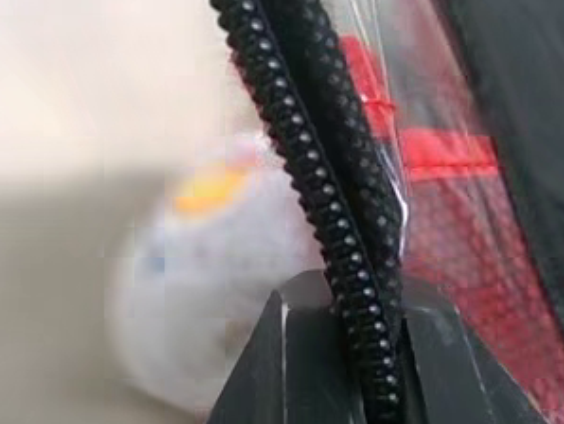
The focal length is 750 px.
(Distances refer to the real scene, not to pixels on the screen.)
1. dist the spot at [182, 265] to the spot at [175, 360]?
1.5 cm.
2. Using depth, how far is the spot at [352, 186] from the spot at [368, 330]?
1.3 cm.
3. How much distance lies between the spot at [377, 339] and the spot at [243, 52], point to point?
2.9 cm.
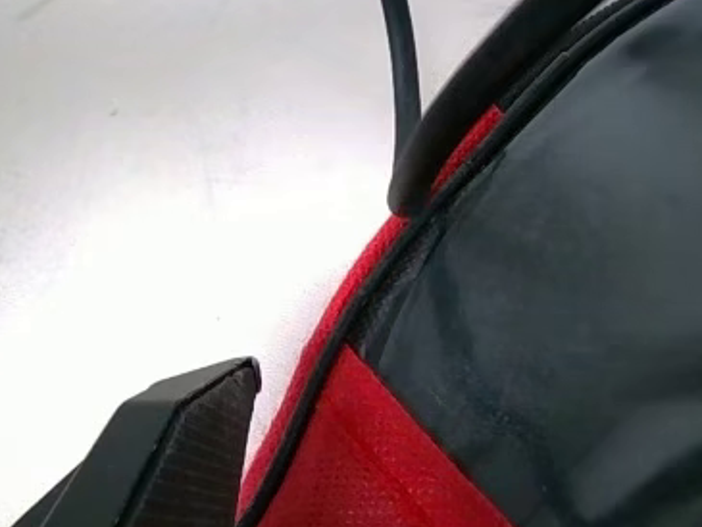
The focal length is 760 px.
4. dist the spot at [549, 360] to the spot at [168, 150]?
10.1 cm.
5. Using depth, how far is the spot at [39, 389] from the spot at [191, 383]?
7.2 cm.
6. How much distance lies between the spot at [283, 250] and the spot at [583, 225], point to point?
6.1 cm.
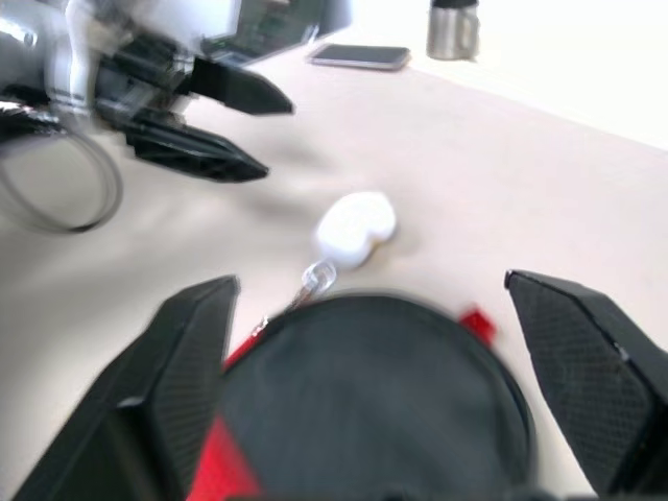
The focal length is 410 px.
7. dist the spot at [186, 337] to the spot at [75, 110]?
22.5 cm.
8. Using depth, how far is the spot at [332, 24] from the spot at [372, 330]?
84.0 cm.
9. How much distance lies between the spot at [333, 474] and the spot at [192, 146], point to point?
20.1 cm.
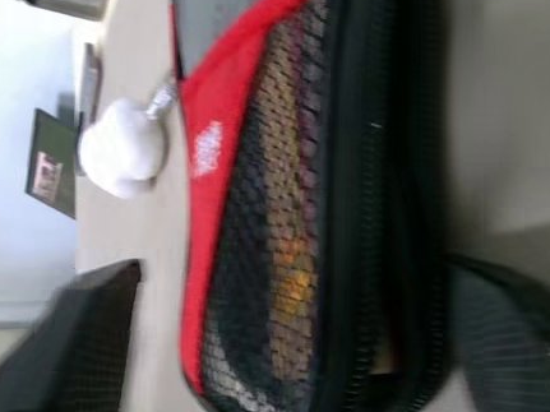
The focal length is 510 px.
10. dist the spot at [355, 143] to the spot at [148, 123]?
23.2 cm.
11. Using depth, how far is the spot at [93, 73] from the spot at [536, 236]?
56.4 cm.
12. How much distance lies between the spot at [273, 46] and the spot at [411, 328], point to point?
7.7 cm.
